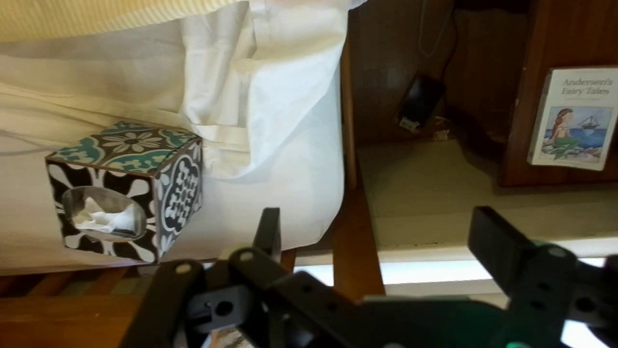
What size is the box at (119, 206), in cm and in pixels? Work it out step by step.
Actual size: about 16.5 cm
Endpoints: (112, 255), (132, 123)
Size in pixels = sqrt((132 - 112)^2 + (255 - 123)^2) = 134 px
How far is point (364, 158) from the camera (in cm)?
122.6
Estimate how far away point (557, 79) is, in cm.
68.2
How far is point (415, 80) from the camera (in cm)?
119.6
